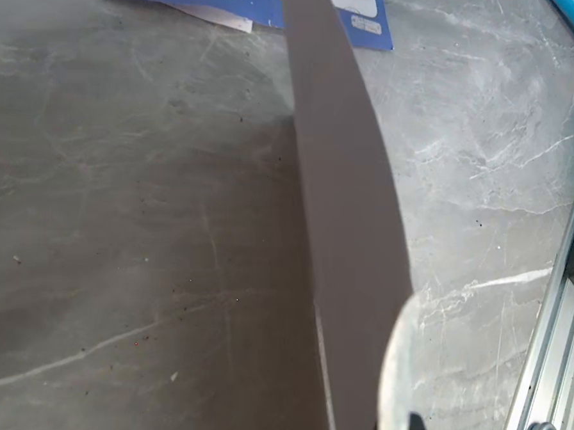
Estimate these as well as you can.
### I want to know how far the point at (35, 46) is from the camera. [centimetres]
19.7 cm

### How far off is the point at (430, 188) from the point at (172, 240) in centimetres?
16.2 cm

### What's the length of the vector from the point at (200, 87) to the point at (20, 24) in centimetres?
6.6 cm

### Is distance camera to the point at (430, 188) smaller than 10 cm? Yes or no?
no

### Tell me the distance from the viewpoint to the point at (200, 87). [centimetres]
22.2 cm

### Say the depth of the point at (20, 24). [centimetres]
19.7 cm

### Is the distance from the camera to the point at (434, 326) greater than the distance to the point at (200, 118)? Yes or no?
yes

